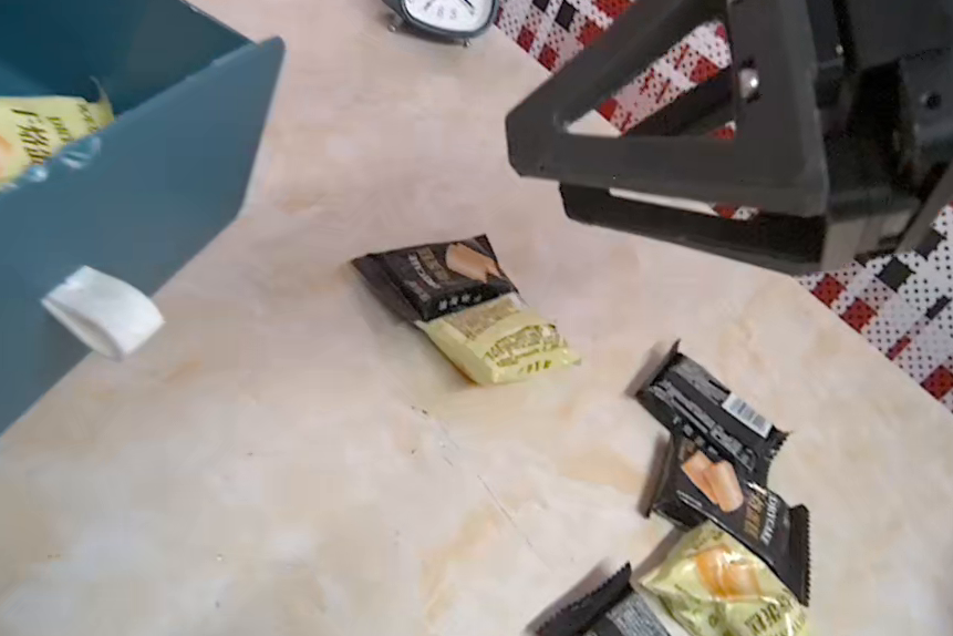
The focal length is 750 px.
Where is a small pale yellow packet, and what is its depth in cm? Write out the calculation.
Pixel: (497, 336)
Endpoints: (488, 302), (509, 381)
Size in pixels = √((509 - 488)² + (381 - 302)²) = 82 px
True size ≈ 3.9 cm
Distance = focal length × true size / size in pixels = 750 × 3.9 / 82 = 35.7 cm
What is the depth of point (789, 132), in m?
0.16
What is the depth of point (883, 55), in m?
0.15
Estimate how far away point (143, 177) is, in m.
0.19
